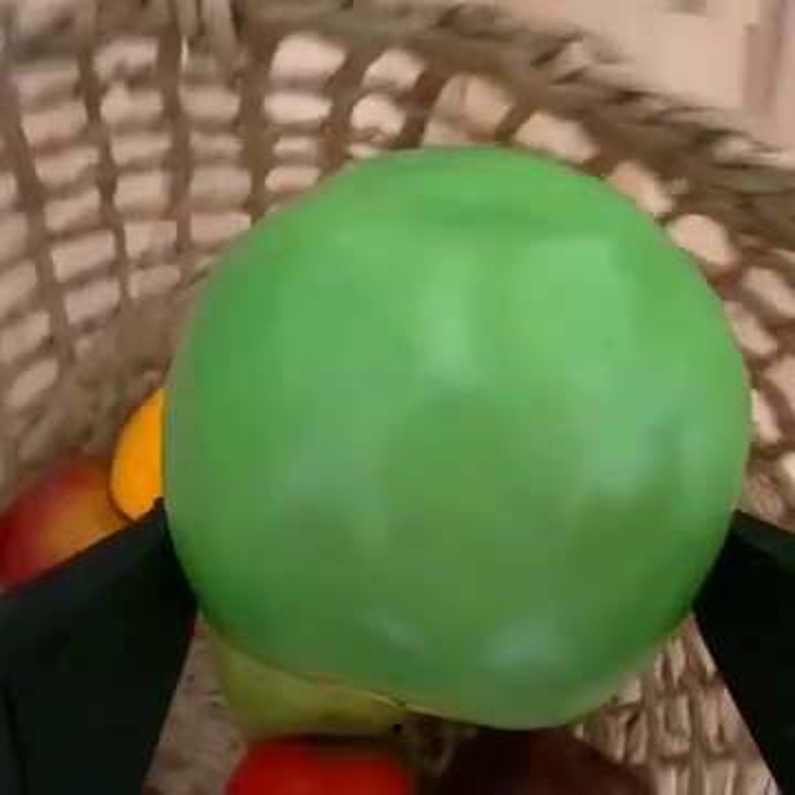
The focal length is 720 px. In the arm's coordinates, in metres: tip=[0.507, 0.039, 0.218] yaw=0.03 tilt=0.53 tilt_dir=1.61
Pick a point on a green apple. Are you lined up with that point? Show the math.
Green apple: at (453, 431)
Spot straight below the gripper: (450, 521)
Gap right in the picture ≈ -0.003 m
Gap up in the picture ≈ 0.009 m
Picture right, in the arm's axes = (cos(yaw), sin(yaw)) = (cos(0.03), sin(0.03)) = (1.000, 0.030)
Picture up, in the arm's axes = (-sin(yaw), cos(yaw)) = (-0.030, 1.000)
Move = gap right · picture right + gap up · picture up = -0.003 · (1.000, 0.030) + 0.009 · (-0.030, 1.000) = (-0.003, 0.009) m
Target = tip + move = (0.507, 0.039) + (-0.003, 0.009) = (0.504, 0.048) m
Distance to move = √((-0.003)² + 0.009²) = 0.009 m
Lined up (within 0.02 m)? 0.009 < 0.02, so yes
